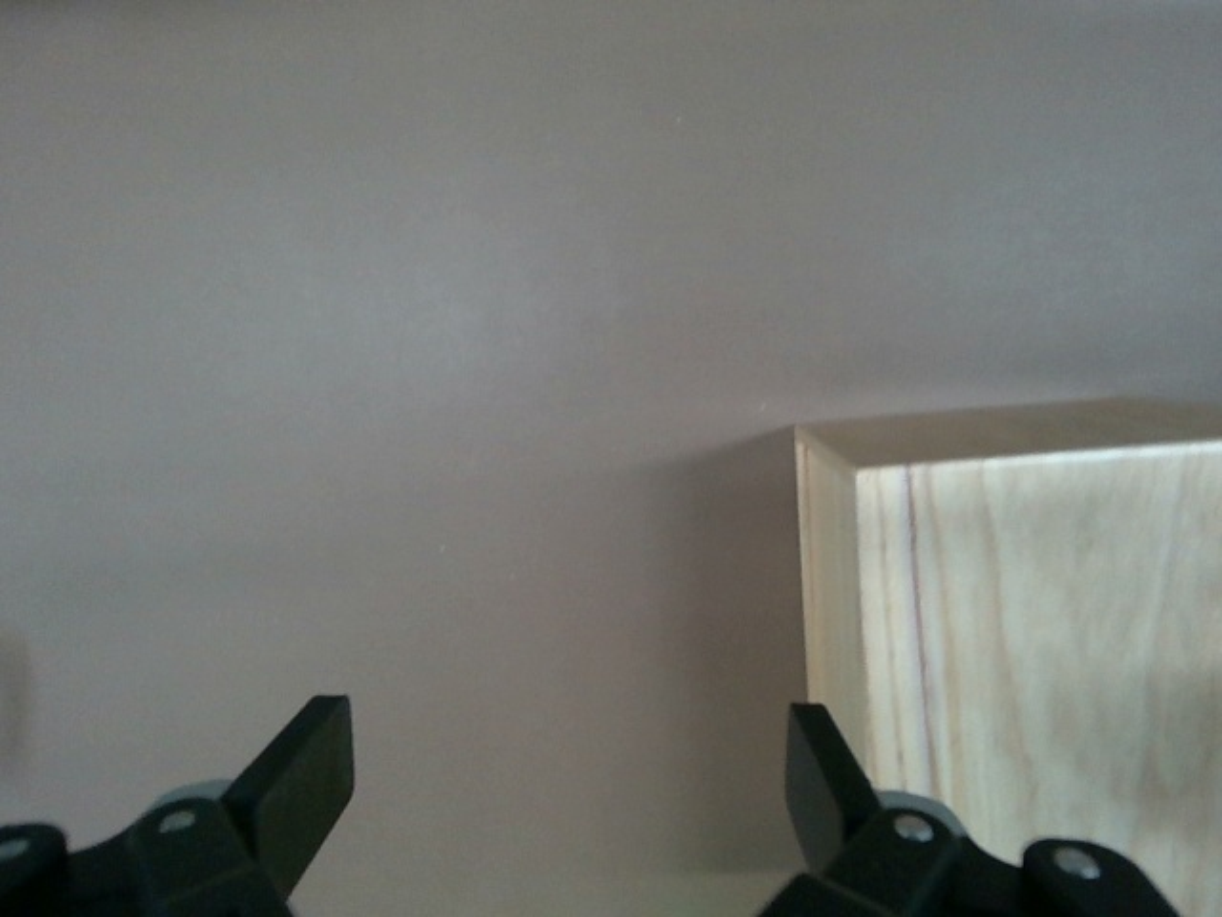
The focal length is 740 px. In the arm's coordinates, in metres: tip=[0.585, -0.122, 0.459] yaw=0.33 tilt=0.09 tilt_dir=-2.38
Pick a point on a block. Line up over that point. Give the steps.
Block: pixel (1012, 564)
Where the gripper would land: (652, 469)
Offset right in the picture: about 0.207 m
Offset up in the picture: about -0.026 m
Picture right, in the arm's axes = (cos(yaw), sin(yaw)) = (cos(0.33), sin(0.33)) = (0.946, 0.324)
Picture up, in the arm's axes = (-sin(yaw), cos(yaw)) = (-0.324, 0.946)
Move = offset right * picture right + offset up * picture up = 0.207 * (0.946, 0.324) + (-0.026) * (-0.324, 0.946) = (0.204, 0.042) m
Target = tip + move = (0.585, -0.122) + (0.204, 0.042) = (0.789, -0.080) m
Length of the move = sqrt(0.204^2 + 0.042^2) = 0.208 m
Lined up to begin with (within 0.02 m)? 0.208 >= 0.02, so no
